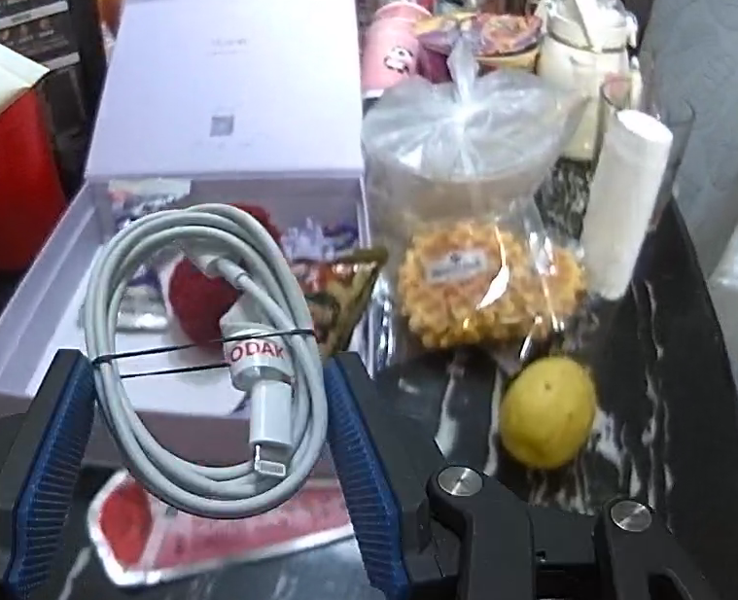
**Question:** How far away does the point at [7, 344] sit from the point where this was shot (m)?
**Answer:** 0.318

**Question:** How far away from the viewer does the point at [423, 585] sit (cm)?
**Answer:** 7.4

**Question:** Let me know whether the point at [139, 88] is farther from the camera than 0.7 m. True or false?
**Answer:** False.

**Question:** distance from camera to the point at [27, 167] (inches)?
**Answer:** 15.5

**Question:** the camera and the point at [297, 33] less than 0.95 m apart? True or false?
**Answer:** True.

